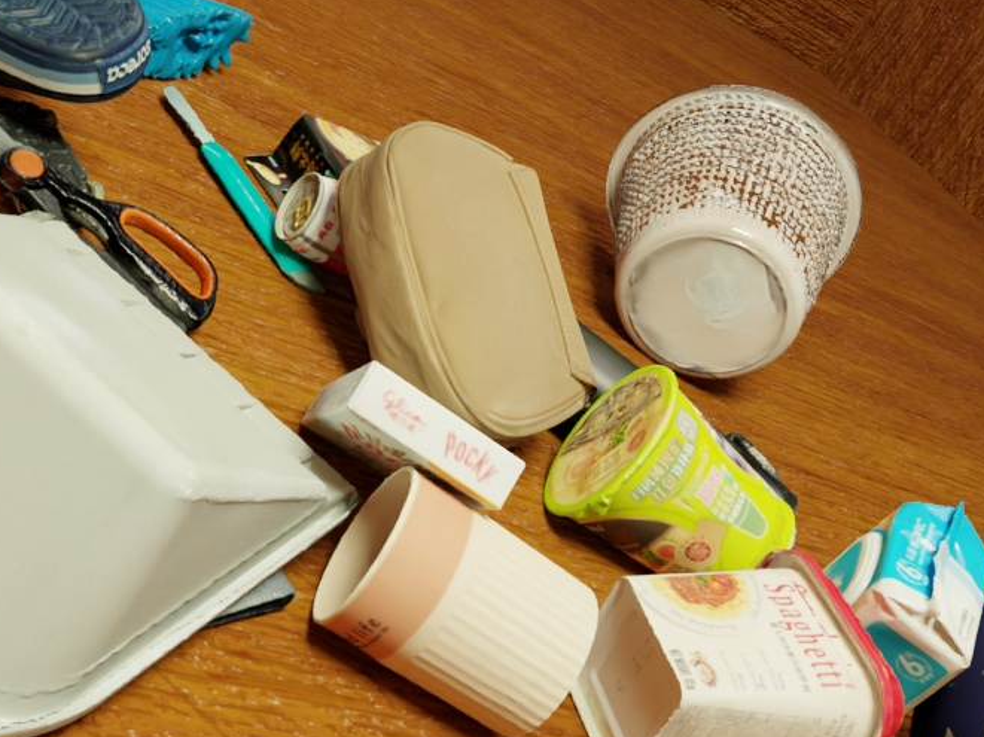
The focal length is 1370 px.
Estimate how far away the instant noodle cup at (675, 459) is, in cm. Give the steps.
Edge pixels: (601, 394), (755, 567)
Real size: about 14.1 cm
Apparent size = sqrt((755 - 601)^2 + (567 - 394)^2) = 232 px
Depth = focal length * real size / apparent size = 1370 * 14.1 / 232 = 83.3 cm
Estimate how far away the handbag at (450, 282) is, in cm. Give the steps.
Edge pixels: (413, 122), (504, 443)
Real size: about 20.5 cm
Apparent size = sqrt((504 - 413)^2 + (443 - 122)^2) = 334 px
Depth = focal length * real size / apparent size = 1370 * 20.5 / 334 = 84.1 cm
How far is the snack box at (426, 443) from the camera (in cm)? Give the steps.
Edge pixels: (325, 385), (509, 495)
Real size: about 10.7 cm
Apparent size = sqrt((509 - 325)^2 + (495 - 385)^2) = 214 px
Depth = focal length * real size / apparent size = 1370 * 10.7 / 214 = 68.5 cm
